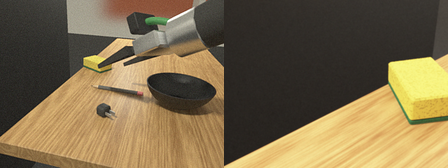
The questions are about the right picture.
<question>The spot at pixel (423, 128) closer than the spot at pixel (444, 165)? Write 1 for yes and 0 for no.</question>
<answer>0</answer>
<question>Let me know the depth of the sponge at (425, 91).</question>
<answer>255mm</answer>
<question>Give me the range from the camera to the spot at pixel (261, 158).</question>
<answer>242mm</answer>
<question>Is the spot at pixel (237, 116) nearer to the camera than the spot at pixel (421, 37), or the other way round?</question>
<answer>the spot at pixel (237, 116)</answer>
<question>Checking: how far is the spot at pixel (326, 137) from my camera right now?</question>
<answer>259mm</answer>
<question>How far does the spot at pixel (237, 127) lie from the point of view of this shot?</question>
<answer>621mm</answer>
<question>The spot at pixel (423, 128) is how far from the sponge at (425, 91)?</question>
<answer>40mm</answer>
